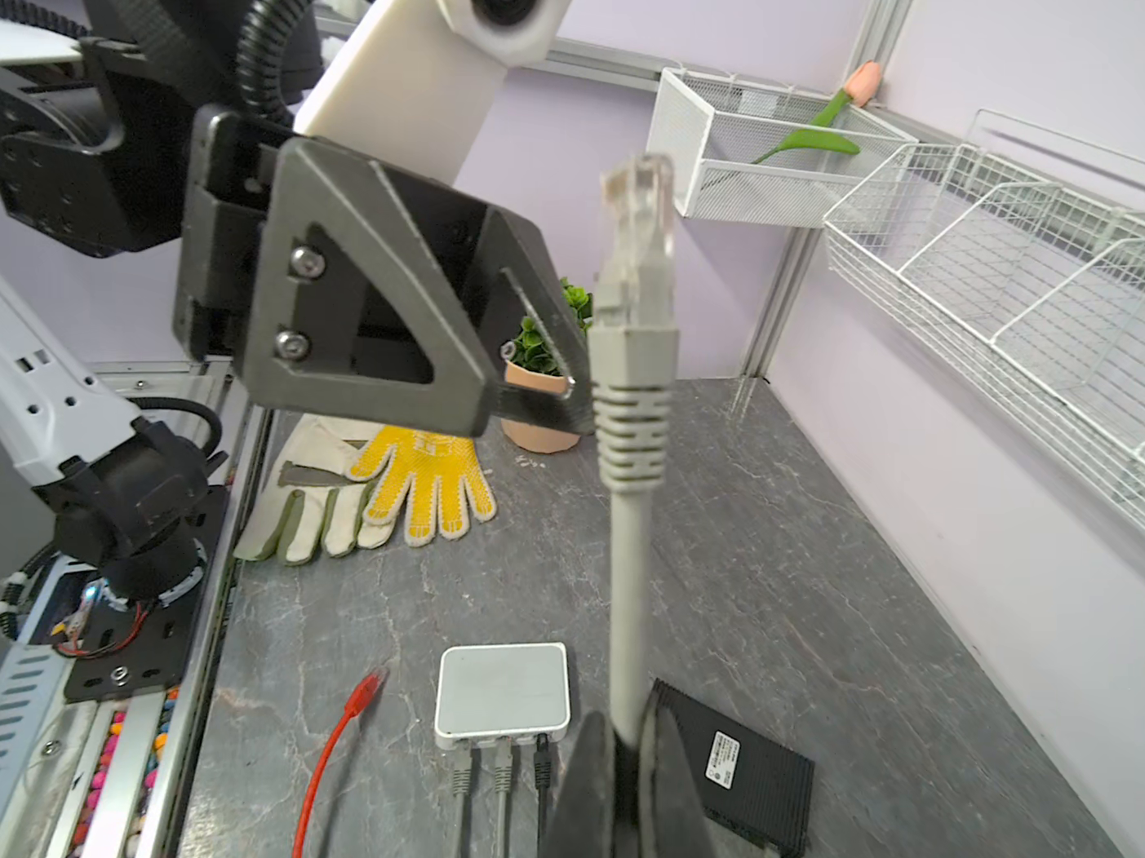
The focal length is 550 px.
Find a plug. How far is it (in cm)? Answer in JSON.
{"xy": [639, 213], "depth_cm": 7.5}
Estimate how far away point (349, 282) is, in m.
0.146
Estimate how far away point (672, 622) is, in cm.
54.6
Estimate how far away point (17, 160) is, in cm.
20.9
